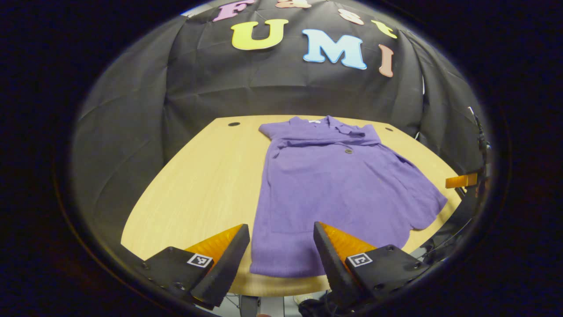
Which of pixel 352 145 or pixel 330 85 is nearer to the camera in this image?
pixel 352 145

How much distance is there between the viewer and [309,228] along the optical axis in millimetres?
197

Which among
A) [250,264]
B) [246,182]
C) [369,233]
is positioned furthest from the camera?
[246,182]

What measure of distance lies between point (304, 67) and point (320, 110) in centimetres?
31.5

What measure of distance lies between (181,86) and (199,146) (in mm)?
702

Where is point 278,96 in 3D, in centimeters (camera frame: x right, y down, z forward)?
(-1.7, -42.6, 73.8)

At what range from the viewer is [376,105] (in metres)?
0.729

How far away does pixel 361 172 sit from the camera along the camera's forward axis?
312 millimetres

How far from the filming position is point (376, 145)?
1.440 feet

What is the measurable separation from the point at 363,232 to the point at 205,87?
1.058 meters

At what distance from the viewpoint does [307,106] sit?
0.773m

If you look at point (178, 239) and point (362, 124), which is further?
point (362, 124)

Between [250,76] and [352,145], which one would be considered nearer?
[352,145]

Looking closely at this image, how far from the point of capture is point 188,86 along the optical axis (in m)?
0.674

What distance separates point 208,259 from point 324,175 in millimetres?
286

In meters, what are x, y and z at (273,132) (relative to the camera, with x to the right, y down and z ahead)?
(-0.027, -0.114, 0.483)

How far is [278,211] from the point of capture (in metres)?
0.227

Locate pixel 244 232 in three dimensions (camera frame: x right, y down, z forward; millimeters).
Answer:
(-38, 84, 125)

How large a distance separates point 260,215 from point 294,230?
6.3cm

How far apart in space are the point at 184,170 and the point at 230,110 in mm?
624

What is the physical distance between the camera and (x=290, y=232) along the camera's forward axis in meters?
0.192

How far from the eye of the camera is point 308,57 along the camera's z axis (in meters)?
0.573

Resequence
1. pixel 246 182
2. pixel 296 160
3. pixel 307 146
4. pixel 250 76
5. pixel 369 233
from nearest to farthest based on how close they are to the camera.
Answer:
pixel 369 233 → pixel 246 182 → pixel 296 160 → pixel 307 146 → pixel 250 76
